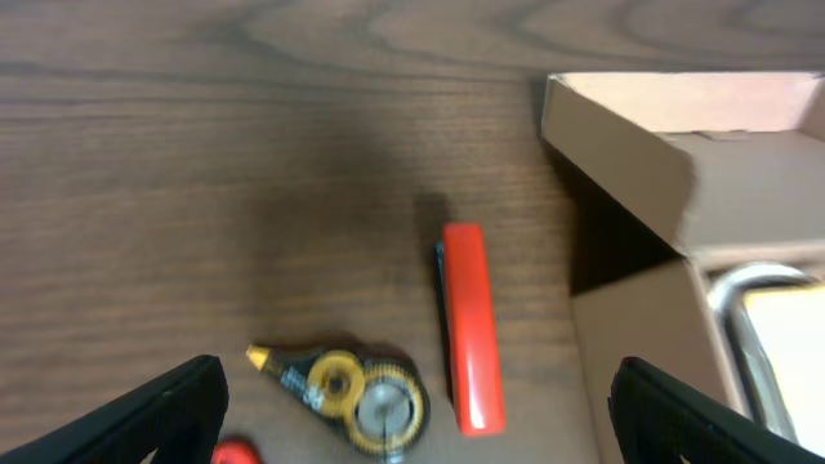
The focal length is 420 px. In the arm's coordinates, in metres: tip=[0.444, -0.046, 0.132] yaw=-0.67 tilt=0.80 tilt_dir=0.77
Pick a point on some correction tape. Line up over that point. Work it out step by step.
Correction tape: at (348, 395)
Spot straight below the gripper: (379, 378)
Error right in the image ≈ -0.015 m
Error up in the image ≈ -0.008 m
Image right, in the arm's axes = (cos(yaw), sin(yaw)) = (cos(-0.67), sin(-0.67)) = (0.784, -0.621)
Image up, in the arm's axes = (-sin(yaw), cos(yaw)) = (0.621, 0.784)
Move = error right × image right + error up × image up = -0.015 × (0.784, -0.621) + (-0.008) × (0.621, 0.784) = (-0.017, 0.003) m
Target = tip + move = (0.444, -0.046) + (-0.017, 0.003) = (0.427, -0.043) m
Length of the move = √((-0.017)² + 0.003²) = 0.017 m
Lined up already (within 0.02 m)? 0.017 < 0.02, so yes
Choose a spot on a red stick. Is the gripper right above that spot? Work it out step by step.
Red stick: at (469, 326)
Spot straight below the gripper: (379, 378)
Error right in the image ≈ 0.041 m
Error up in the image ≈ 0.025 m
Image right, in the arm's axes = (cos(yaw), sin(yaw)) = (cos(-0.67), sin(-0.67)) = (0.784, -0.621)
Image up, in the arm's axes = (-sin(yaw), cos(yaw)) = (0.621, 0.784)
Move = error right × image right + error up × image up = 0.041 × (0.784, -0.621) + 0.025 × (0.621, 0.784) = (0.048, -0.006) m
Target = tip + move = (0.444, -0.046) + (0.048, -0.006) = (0.492, -0.052) m
Length of the move = √(0.048² + (-0.006)²) = 0.048 m
Lined up (within 0.02 m)? 0.048 ≥ 0.02, so no
